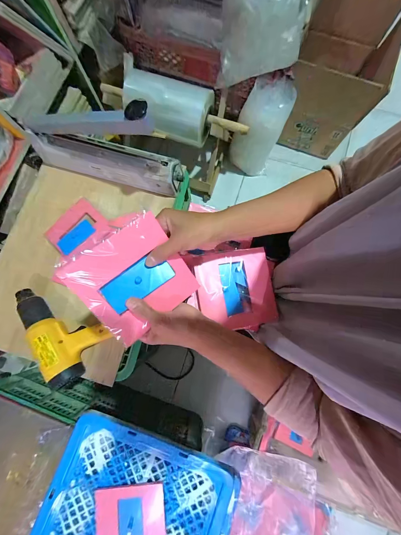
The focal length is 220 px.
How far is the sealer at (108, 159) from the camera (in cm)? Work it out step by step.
Edge pixels: (23, 124), (182, 166)
Real span ≈ 38.5 cm
Apparent span = √((182 − 23)² + (166 − 124)²) = 164 px
Distance = focal length × real span / apparent span = 220 × 38.5 / 164 = 51.6 cm
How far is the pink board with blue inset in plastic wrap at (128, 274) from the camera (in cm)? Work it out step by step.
Edge pixels: (56, 281), (154, 216)
Real span ≈ 16.2 cm
Apparent span = √((154 − 56)² + (281 − 216)²) = 118 px
Distance = focal length × real span / apparent span = 220 × 16.2 / 118 = 30.2 cm
